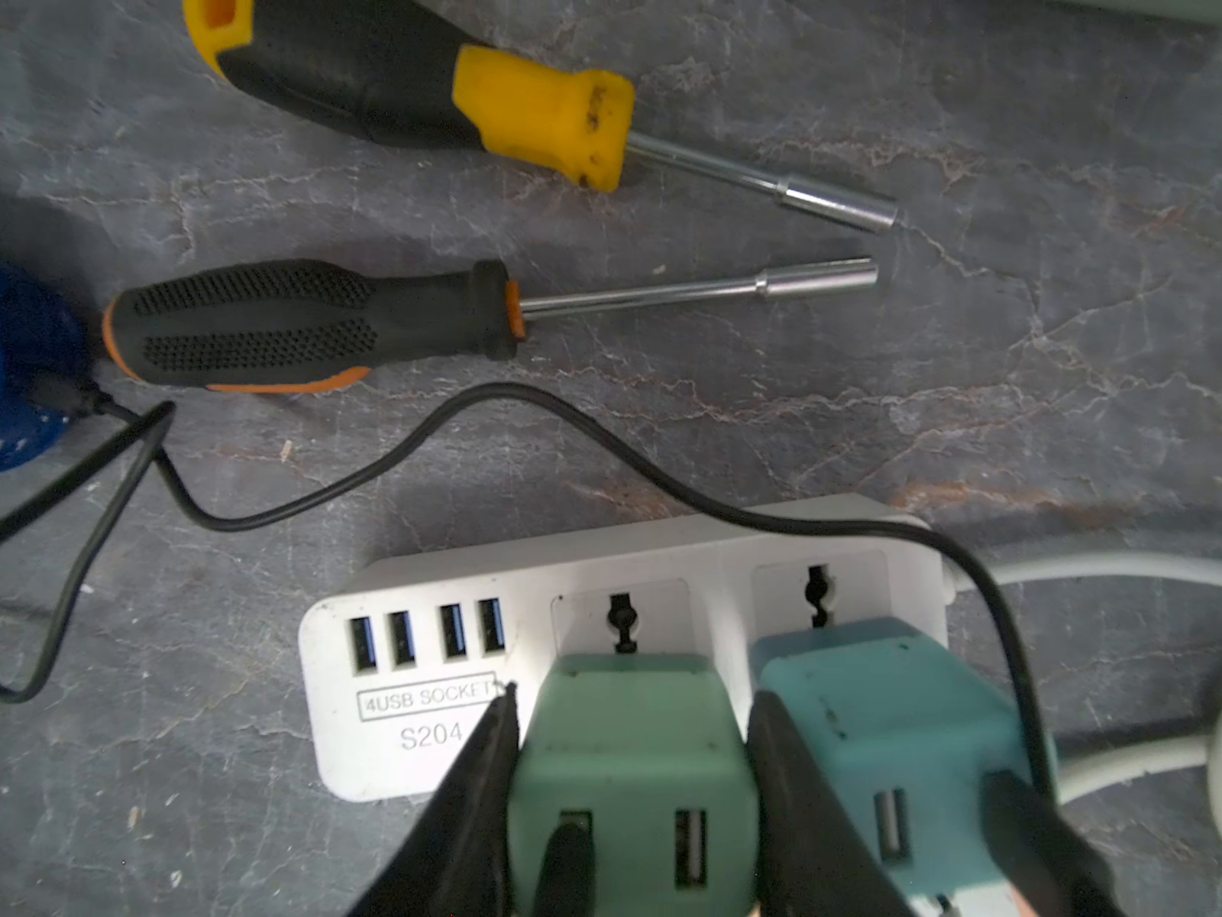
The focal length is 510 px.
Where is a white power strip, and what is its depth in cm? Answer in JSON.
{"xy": [431, 635], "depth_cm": 12.4}
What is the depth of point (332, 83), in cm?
11.9
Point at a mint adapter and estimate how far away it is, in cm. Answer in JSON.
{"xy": [629, 763], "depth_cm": 8.2}
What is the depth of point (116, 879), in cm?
15.3
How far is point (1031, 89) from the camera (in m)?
0.15
